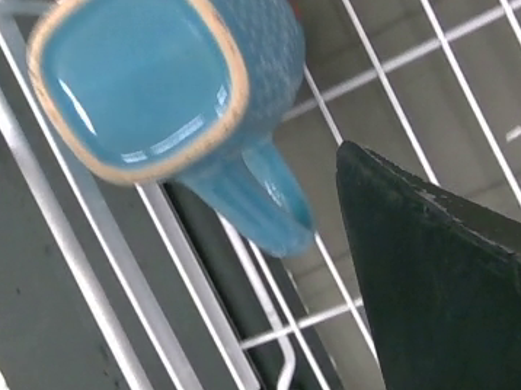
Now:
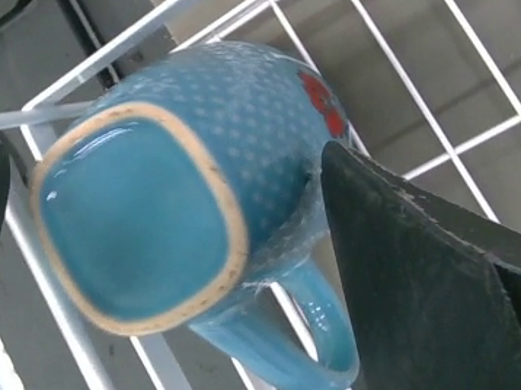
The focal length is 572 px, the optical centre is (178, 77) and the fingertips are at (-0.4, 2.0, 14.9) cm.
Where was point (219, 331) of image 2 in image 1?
[207, 185]
